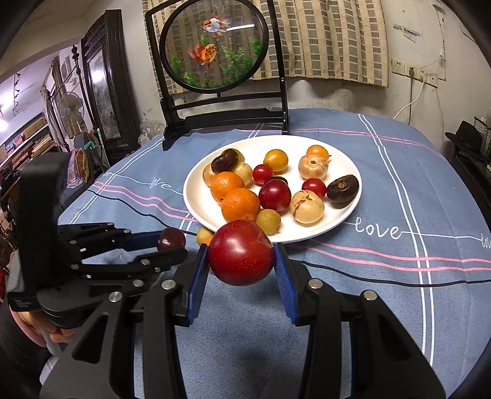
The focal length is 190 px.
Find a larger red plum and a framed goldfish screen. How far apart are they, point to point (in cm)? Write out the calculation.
Larger red plum: pixel (241, 252), depth ~ 10.2 cm
Framed goldfish screen: pixel (215, 49), depth ~ 35.7 cm
Difference across the image ~ 41.2 cm
Depth difference = 35.7 - 10.2 = 25.5 cm
Distance = sqrt(difference across the image**2 + depth difference**2) = sqrt(41.2**2 + 25.5**2) = 48.5 cm
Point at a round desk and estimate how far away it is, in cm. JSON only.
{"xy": [399, 172], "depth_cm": 24.5}
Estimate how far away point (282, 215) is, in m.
0.23
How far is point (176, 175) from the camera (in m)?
0.36
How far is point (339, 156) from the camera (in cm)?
27.4
